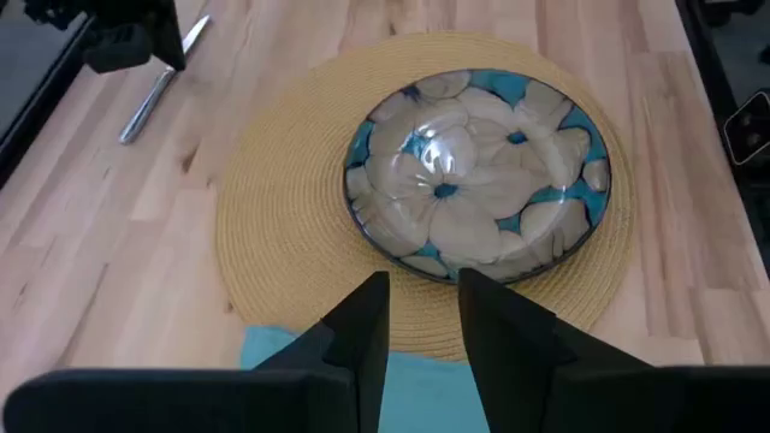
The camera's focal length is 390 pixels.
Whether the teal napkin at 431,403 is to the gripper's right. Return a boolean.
true
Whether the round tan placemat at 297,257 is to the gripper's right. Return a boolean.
false
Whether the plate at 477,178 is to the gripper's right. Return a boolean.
true
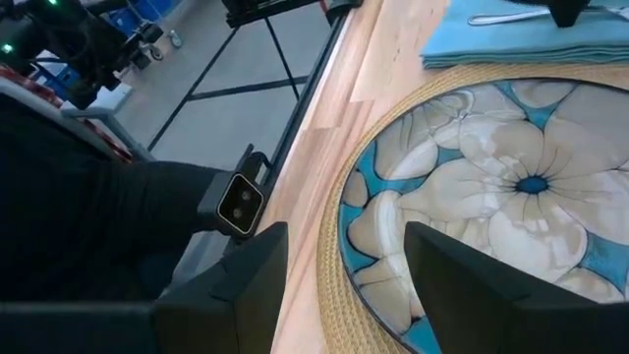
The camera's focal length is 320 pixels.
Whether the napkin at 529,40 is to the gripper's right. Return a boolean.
true
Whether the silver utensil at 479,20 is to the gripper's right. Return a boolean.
true
